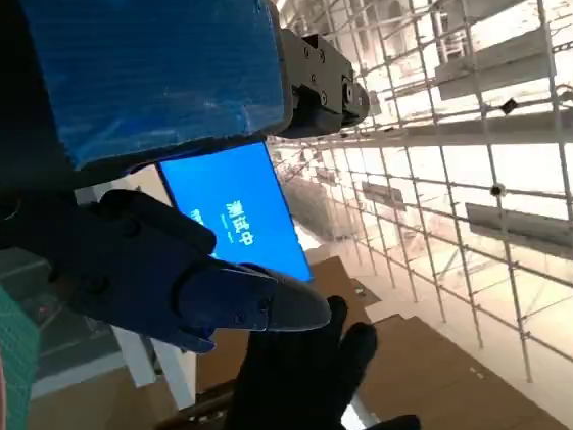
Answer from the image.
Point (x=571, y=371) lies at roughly 2.87 meters from the camera.
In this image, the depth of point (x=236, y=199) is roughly 1.38 meters.
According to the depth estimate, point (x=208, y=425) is 3.19 meters from the camera.
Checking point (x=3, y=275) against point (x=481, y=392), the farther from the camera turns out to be point (x=481, y=392).
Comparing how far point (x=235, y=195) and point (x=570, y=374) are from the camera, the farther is point (x=570, y=374).
